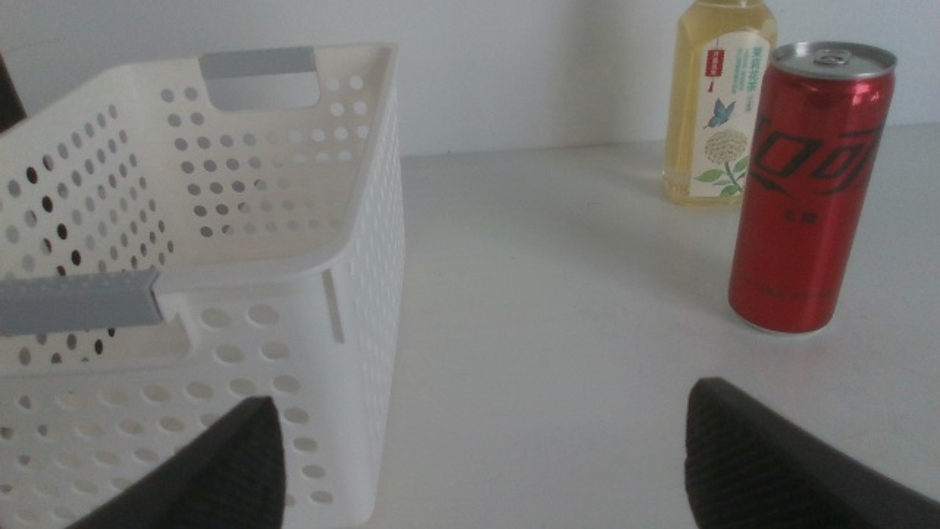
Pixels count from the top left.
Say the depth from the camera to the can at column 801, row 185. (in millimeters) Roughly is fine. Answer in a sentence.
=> Seen from the camera, the can at column 801, row 185 lies at a depth of 318 millimeters.
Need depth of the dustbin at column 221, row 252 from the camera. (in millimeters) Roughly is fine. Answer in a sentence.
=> From where the picture was taken, the dustbin at column 221, row 252 is about 481 millimeters away.
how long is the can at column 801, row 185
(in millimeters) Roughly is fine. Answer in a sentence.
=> Taking its longest dimension, the can at column 801, row 185 measures about 149 millimeters.
